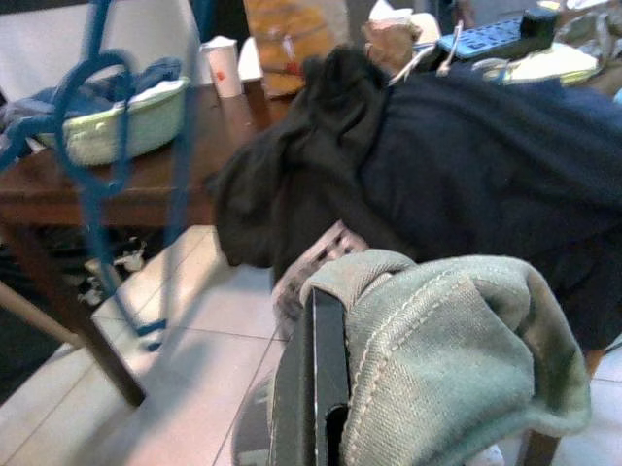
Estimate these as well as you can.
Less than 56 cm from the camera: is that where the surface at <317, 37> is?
no
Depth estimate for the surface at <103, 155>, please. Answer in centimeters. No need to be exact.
66 cm
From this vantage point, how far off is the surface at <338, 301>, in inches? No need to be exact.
4 in
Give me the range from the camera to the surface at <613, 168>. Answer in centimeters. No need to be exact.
31 cm
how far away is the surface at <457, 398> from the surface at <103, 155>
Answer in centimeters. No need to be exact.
71 cm
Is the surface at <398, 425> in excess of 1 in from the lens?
yes
